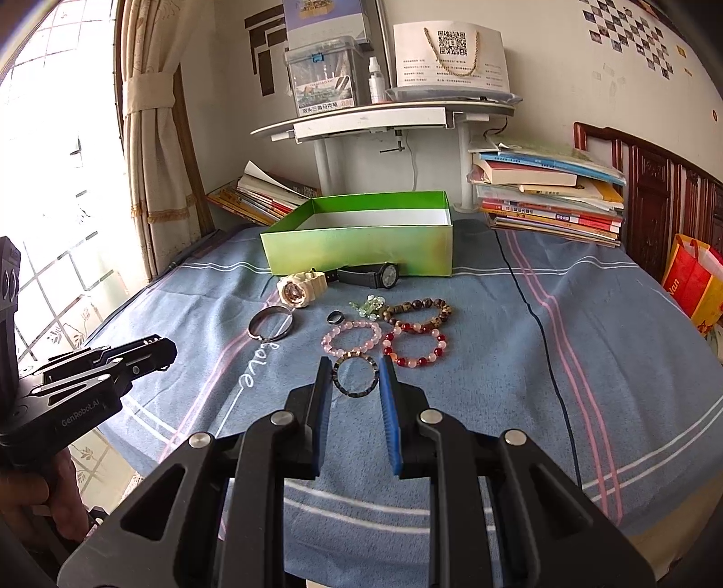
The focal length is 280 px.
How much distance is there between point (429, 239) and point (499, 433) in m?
0.24

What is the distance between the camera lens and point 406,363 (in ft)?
0.80

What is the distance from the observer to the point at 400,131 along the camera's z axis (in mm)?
575

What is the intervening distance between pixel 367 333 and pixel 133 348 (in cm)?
21.9

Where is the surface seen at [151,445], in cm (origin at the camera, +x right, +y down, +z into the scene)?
(-19.4, 14.3, 17.9)

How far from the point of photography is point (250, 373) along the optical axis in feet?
0.84

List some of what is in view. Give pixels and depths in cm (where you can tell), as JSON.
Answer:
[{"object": "black watch", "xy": [375, 275], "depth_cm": 34.3}, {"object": "dark ring", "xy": [335, 317]}, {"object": "thin dark ring-shaped bangle", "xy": [355, 378]}, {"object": "open green box", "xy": [362, 235], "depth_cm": 35.5}, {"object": "black cable", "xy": [542, 330]}]

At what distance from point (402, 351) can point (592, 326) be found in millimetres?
226

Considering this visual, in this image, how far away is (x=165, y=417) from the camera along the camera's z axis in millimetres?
209

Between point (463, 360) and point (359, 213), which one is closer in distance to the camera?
point (463, 360)

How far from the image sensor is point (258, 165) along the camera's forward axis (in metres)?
0.72

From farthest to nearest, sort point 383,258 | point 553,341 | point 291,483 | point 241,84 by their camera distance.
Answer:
1. point 241,84
2. point 383,258
3. point 553,341
4. point 291,483

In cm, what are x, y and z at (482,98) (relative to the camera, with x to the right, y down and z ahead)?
(19.6, -30.5, 32.4)

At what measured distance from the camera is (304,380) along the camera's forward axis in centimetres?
24.3

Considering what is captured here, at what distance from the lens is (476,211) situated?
1.906 ft

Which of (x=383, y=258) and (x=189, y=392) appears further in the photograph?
(x=383, y=258)

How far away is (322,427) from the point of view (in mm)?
78

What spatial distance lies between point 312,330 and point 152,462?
0.734ft
